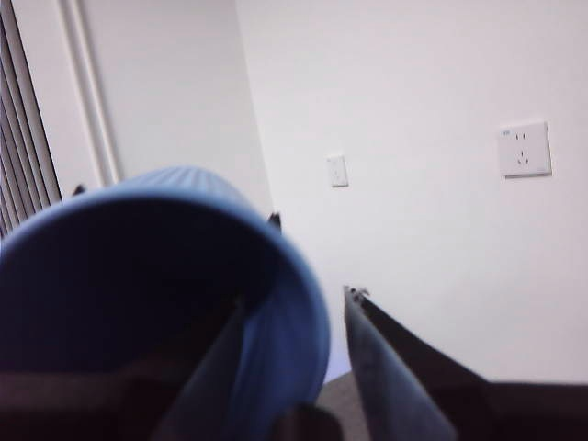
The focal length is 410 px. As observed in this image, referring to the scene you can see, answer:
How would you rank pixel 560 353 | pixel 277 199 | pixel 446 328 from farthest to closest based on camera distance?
pixel 277 199 > pixel 446 328 > pixel 560 353

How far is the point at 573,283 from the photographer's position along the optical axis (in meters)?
0.688

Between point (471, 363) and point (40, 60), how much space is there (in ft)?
4.200

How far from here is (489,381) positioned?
62 mm

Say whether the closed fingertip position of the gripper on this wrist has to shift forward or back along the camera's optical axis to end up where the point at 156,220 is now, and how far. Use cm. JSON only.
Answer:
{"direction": "forward", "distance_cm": 3.3}

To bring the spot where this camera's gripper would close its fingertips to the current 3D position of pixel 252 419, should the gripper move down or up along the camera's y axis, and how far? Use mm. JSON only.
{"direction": "down", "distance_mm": 32}

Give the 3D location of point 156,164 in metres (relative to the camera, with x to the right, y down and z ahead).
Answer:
(-0.417, -0.156, 1.196)

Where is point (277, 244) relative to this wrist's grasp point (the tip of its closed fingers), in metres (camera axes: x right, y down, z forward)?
(-0.006, -0.019, -0.027)

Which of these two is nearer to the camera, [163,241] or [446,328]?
[163,241]

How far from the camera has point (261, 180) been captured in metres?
1.396

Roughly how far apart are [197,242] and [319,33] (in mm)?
1012

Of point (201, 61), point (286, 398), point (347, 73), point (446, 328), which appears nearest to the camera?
point (286, 398)

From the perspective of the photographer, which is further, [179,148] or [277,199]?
[277,199]

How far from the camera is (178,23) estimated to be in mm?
1171

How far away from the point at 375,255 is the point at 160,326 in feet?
3.166

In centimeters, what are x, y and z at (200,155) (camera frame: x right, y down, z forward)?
(-30.8, -19.4, 126.8)

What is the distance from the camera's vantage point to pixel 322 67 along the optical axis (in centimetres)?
108.9

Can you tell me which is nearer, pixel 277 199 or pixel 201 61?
pixel 201 61

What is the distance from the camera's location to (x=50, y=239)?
11.3cm

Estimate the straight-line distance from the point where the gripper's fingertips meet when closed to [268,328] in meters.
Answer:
0.014

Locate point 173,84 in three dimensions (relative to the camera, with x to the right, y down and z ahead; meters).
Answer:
(-0.364, -0.382, 1.181)

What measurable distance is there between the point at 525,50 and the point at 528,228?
0.302m

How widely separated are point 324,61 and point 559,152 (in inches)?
24.32

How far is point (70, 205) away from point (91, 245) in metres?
0.035

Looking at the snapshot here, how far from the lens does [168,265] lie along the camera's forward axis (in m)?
0.184

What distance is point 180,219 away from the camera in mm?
172

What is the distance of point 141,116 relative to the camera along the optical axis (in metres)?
1.146
